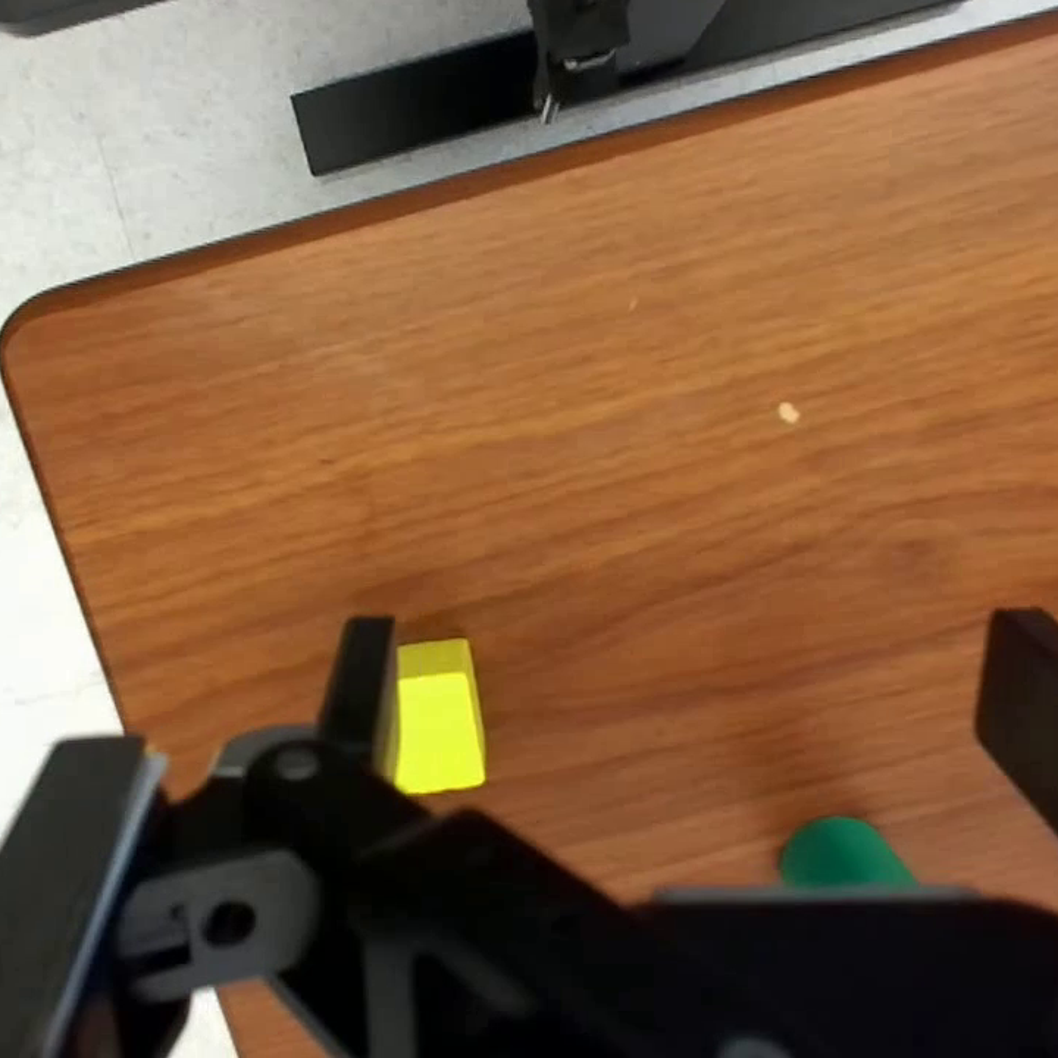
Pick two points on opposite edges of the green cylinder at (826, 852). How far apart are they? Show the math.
Real span ≈ 3.1 cm
Endpoints: (781, 851), (898, 855)
Span in the image = √((898 - 781)² + (855 - 851)²) = 117 px
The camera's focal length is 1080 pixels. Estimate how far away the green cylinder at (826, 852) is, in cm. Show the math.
Depth = focal length × real span / span in the image = 1080 × 3.1 / 117 = 28.6 cm
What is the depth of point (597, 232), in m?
0.26
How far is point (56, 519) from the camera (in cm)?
27.0
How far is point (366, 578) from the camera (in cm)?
27.7
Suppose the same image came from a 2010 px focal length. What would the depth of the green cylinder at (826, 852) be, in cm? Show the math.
Depth = focal length × real span / span in the image = 2010 × 3.1 / 117 = 53.3 cm
